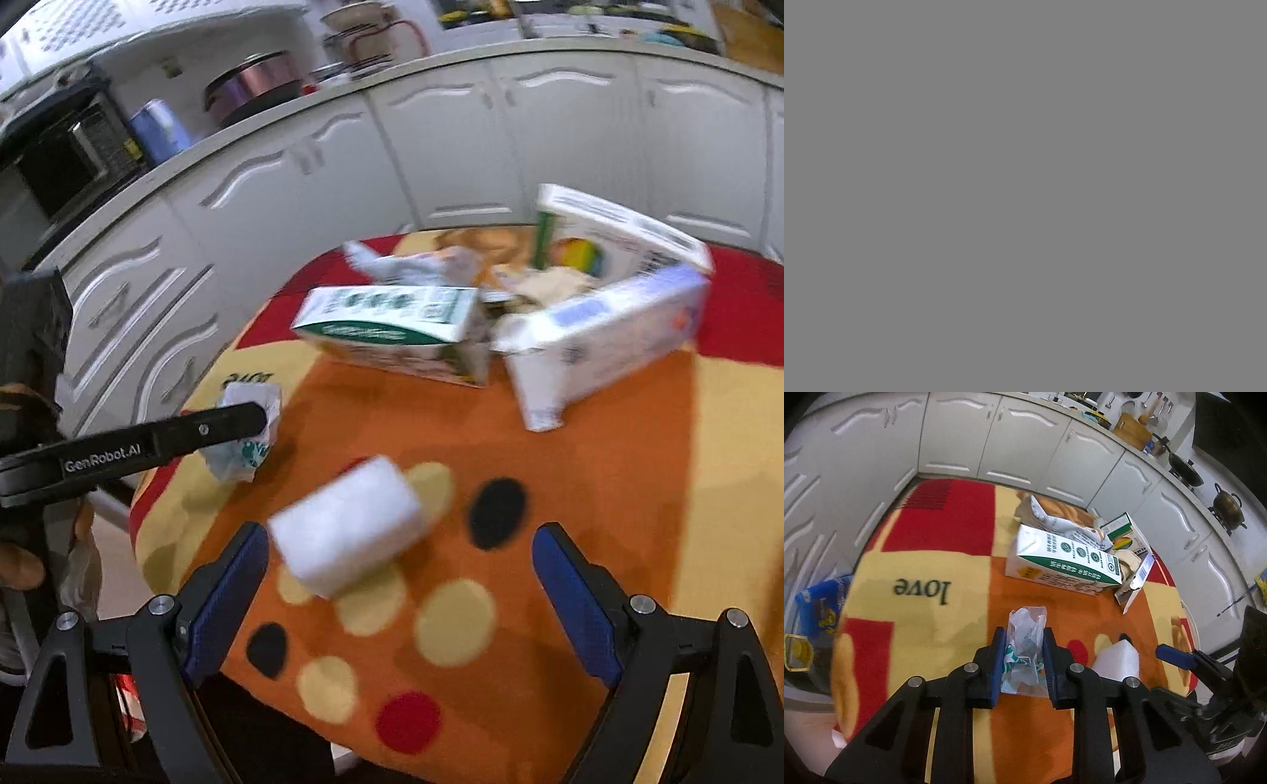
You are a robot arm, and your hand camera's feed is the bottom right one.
Q1. Estimate the camera's range to the surface at <1077, 721>. Measure in cm. Leave out the unit.
A1. 5.4

Q2. Estimate the camera's range to the carton @ <1065, 561>. Measure in cm. Leave out the unit.
A2. 16.5

Q3. Estimate the camera's range to the surface at <969, 453>. Measure in cm. Leave out the unit.
A3. 96.4

